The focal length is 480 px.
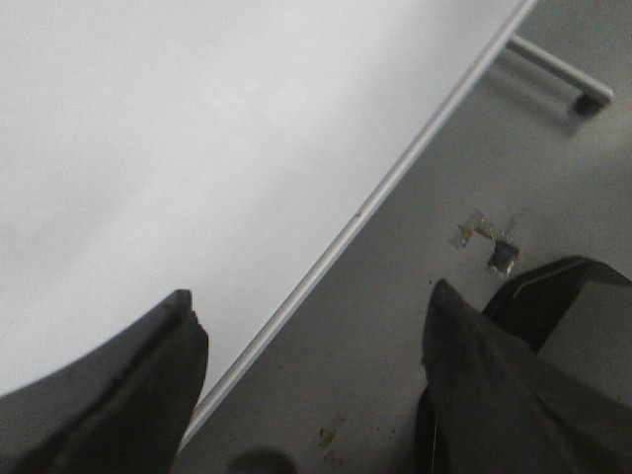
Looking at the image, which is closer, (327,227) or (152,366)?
(152,366)

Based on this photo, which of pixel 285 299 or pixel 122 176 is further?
pixel 285 299

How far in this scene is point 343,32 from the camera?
0.35 metres

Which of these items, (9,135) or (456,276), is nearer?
(9,135)

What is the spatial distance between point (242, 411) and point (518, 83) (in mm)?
985

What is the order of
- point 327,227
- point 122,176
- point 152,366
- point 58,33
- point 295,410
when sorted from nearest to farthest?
point 152,366 < point 58,33 < point 122,176 < point 327,227 < point 295,410

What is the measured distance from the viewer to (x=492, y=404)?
8.8 cm

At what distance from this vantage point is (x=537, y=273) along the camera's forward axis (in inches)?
38.31

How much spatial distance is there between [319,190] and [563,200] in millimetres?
876

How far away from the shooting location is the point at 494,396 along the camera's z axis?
8.8 centimetres

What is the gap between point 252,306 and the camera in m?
0.40

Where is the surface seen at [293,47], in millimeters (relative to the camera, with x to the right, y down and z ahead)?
(-16, -114, 332)

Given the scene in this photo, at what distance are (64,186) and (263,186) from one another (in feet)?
0.43

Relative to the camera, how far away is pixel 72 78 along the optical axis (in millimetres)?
260

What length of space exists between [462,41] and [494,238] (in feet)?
2.40

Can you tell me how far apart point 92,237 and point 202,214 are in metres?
0.07

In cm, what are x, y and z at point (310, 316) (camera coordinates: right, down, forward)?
(-1.4, 22.7, 108.1)

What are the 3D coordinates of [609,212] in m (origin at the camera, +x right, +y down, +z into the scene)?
(0.637, -0.005, 1.061)

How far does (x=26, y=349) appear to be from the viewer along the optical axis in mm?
298

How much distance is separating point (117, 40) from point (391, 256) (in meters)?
0.89

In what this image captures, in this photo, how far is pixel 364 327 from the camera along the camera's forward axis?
106.4cm

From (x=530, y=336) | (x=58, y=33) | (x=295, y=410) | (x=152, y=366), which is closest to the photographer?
(x=152, y=366)

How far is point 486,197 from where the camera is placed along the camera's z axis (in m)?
1.10
